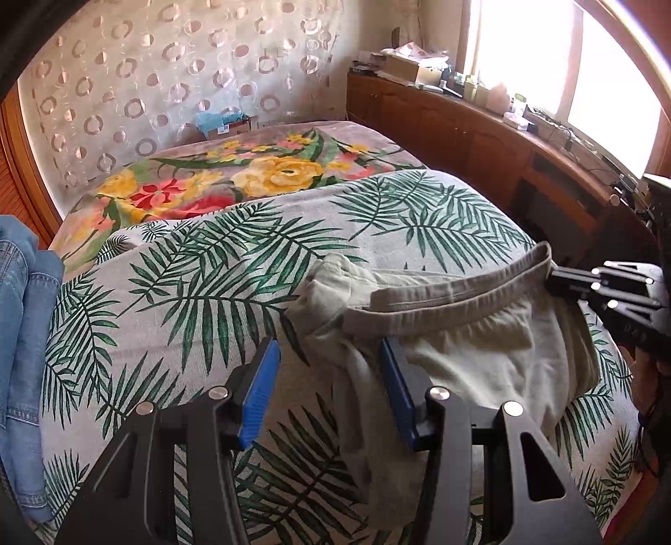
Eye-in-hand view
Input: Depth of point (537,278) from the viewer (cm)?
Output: 14.9 cm.
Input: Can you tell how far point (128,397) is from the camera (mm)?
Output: 119 mm.
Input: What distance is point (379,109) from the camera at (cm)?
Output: 147.2 cm.
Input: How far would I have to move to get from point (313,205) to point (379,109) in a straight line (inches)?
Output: 66.8 in.
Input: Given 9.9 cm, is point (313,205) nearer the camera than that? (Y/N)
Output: N.
